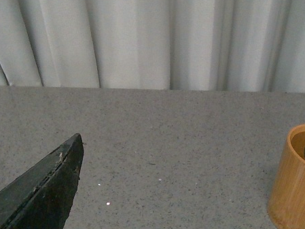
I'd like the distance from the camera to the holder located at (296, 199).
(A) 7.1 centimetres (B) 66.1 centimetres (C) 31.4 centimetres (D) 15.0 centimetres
C
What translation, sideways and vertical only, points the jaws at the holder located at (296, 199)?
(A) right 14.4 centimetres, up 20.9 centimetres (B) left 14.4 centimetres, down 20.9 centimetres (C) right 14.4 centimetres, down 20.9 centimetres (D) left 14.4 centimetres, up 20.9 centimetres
C
